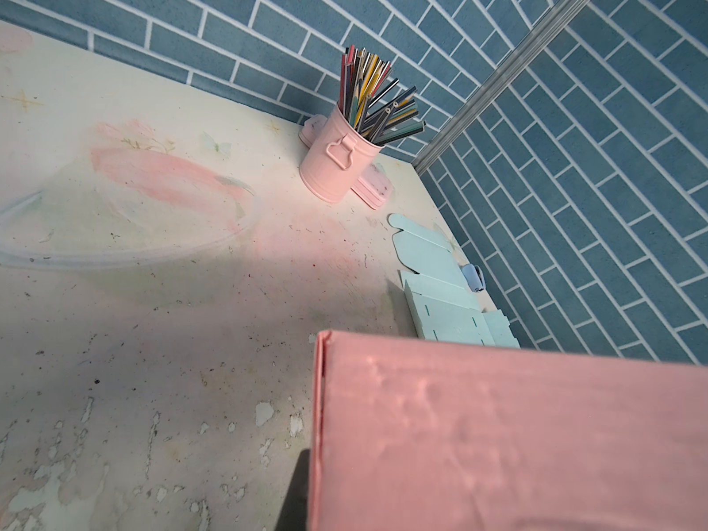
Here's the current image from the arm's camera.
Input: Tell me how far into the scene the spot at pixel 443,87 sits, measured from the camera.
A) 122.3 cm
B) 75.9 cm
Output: B
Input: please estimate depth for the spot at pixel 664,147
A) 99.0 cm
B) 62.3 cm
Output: B
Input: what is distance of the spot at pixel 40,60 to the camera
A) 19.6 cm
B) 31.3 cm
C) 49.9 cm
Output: B
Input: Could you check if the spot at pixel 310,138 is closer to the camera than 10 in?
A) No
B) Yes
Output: A
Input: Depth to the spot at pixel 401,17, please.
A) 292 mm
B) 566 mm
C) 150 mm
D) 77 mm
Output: B
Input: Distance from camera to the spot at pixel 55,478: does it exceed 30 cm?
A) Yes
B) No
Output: B
